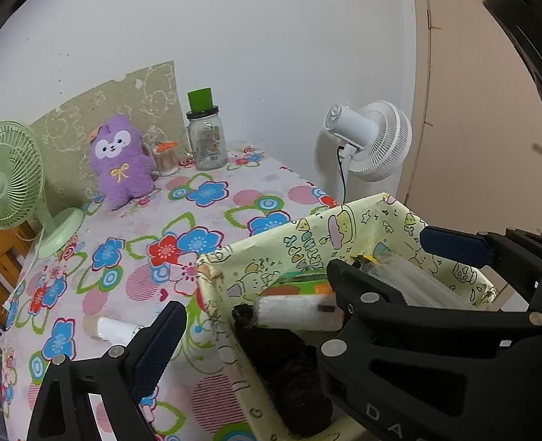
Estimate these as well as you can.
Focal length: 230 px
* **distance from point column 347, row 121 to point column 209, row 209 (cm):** 47.9
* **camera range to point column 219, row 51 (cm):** 48.1
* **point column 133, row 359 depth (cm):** 6.3
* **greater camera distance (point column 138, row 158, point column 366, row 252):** point column 138, row 158
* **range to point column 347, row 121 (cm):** 60.6
